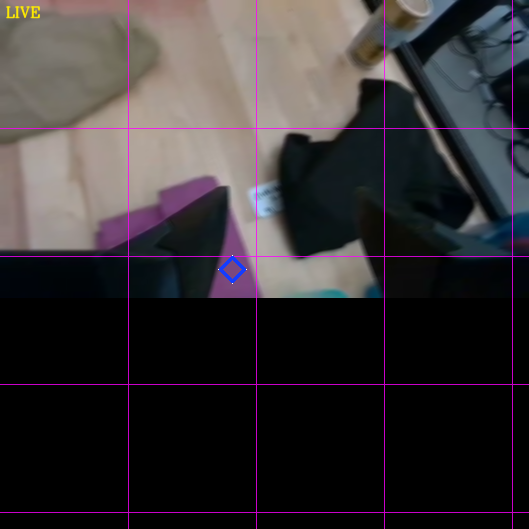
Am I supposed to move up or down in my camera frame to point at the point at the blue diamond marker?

down

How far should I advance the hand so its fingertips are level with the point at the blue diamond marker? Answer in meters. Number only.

0.10

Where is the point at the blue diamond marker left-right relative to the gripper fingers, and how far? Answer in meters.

0.04 left

